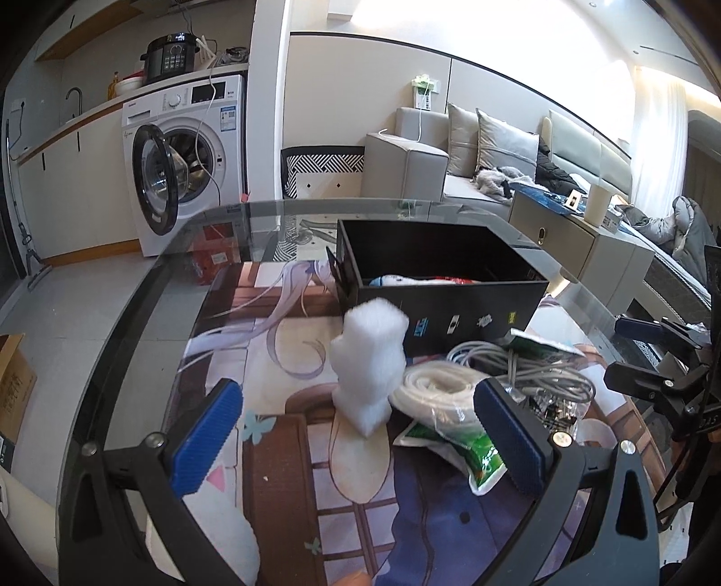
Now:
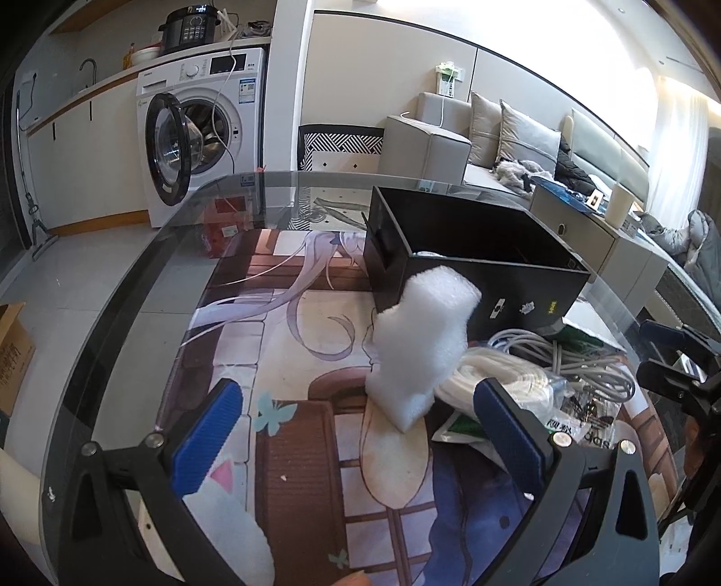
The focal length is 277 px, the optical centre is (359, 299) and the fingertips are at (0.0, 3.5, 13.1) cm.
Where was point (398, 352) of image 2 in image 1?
[348, 371]
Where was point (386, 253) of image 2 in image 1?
[347, 283]
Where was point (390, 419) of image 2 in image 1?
[355, 427]
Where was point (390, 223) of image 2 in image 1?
[349, 256]
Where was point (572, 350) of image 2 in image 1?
[529, 357]
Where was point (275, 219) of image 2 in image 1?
[262, 244]
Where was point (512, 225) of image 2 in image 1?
[475, 241]
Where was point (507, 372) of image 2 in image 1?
[458, 382]
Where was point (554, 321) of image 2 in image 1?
[506, 332]
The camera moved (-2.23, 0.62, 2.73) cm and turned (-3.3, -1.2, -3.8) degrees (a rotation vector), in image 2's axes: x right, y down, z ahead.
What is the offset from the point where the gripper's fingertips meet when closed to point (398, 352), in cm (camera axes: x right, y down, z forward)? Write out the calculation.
Match in image 1: (348, 371)
Lens distortion: small
Corrected for the turn = (348, 371) rotated by (3.3, 1.2, 3.8) degrees = (350, 353)
Disparity in x = 350 - 398 = -48 px
Pixels from centre = 350 - 359 = -9 px
Depth = (focal length * move right - pixels from centre * move ahead) / disparity = (277 * (-2.23) - (-9) * 2.73) / (-48) = (-617.71 - (-24.57)) / (-48) = -593.14 / (-48) = 12.4 cm
Right of the camera = (x - centre x) * depth / focal length = (398 - 359) * 12.4 / 277 = 1.7 cm
Down from the camera = (y - centre y) * depth / focal length = (352 - 299) * 12.4 / 277 = 2.4 cm
Offset = (right, down, depth) - fingertips = (1.7, 2.4, 12.4) - (0.0, 3.5, 13.1) = (1.7, -1.1, -0.7) cm
Between the fingers? maybe
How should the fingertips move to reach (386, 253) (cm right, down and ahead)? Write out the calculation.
Match in image 1: (347, 283)
Lens distortion: small
Corrected for the turn = (347, 283) rotated by (3.3, 1.2, 3.8) degrees = (354, 266)
Disparity in x = 354 - 386 = -32 px
Pixels from centre = 354 - 359 = -5 px
Depth = (focal length * move right - pixels from centre * move ahead) / disparity = (277 * (-2.23) - (-5) * 2.73) / (-32) = (-617.71 - (-13.65)) / (-32) = -604.06 / (-32) = 18.9 cm
Right of the camera = (x - centre x) * depth / focal length = (386 - 359) * 18.9 / 277 = 1.8 cm
Down from the camera = (y - centre y) * depth / focal length = (253 - 299) * 18.9 / 277 = -3.1 cm
Offset = (right, down, depth) - fingertips = (1.8, -3.1, 18.9) - (0.0, 3.5, 13.1) = (1.8, -6.6, 5.8) cm
Between the fingers? no
